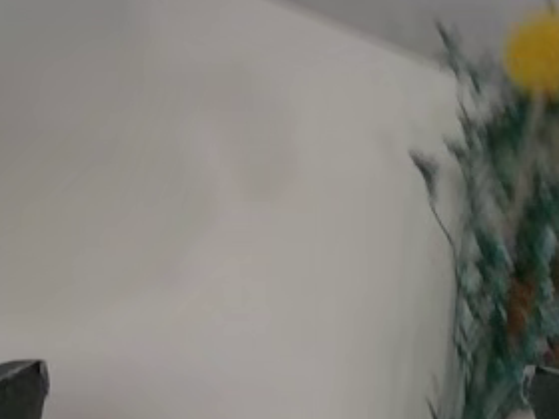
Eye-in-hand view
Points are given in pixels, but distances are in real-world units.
est. distance point <226, 224> to point <428, 256>: 2.7 inches.
depth reading for point <252, 146>: 11.6 inches.
depth order the green bouquet @ <532, 228> vs point <464, 72> - farther: Point <464, 72>.
Distance (point <464, 72>, the green bouquet @ <532, 228>): 2.9 inches.
camera depth of point <428, 256>: 10.7 inches.
distance between point <316, 166> and point <158, 140>: 2.3 inches.
